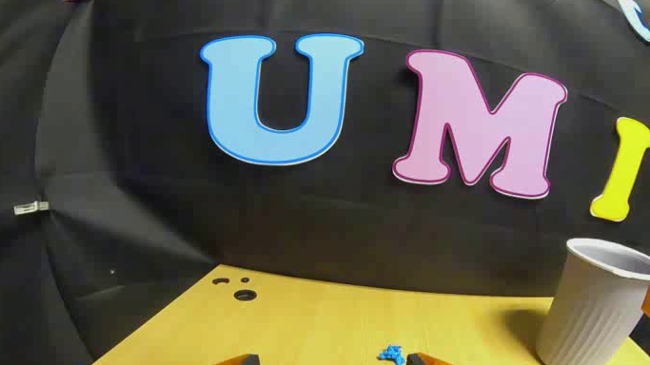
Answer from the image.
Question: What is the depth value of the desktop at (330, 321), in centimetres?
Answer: 54.0 centimetres

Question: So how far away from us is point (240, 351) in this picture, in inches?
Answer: 16.5 inches

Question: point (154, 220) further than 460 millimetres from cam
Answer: yes

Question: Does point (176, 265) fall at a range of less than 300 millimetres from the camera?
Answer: no

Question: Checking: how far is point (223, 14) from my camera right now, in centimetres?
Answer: 55.7 centimetres

